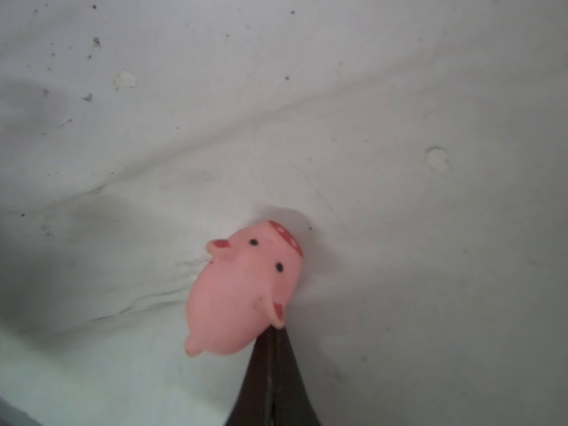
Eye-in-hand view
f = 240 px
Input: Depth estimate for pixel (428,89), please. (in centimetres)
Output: roughly 8.5 centimetres
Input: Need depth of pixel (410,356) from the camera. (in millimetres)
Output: roughly 92 millimetres
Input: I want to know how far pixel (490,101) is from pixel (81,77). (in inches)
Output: roughly 6.9 inches
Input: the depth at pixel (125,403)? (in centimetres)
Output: roughly 11.6 centimetres
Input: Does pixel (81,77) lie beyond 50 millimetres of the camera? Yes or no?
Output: yes
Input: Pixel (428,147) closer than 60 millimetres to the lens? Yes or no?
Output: no
